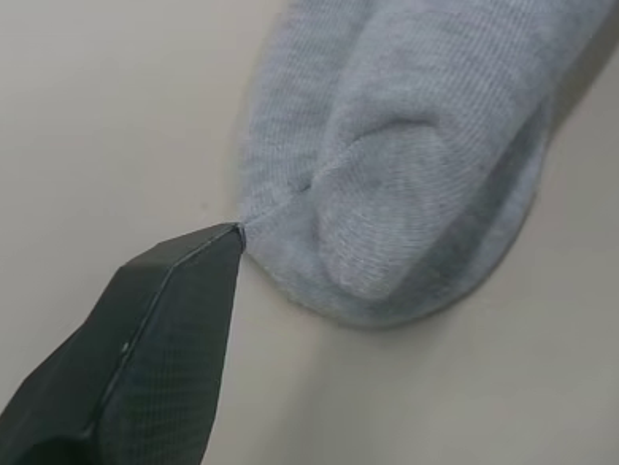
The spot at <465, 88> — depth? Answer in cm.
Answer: 12.3 cm
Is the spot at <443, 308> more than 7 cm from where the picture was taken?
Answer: yes
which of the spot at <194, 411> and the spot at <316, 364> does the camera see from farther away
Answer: the spot at <316, 364>
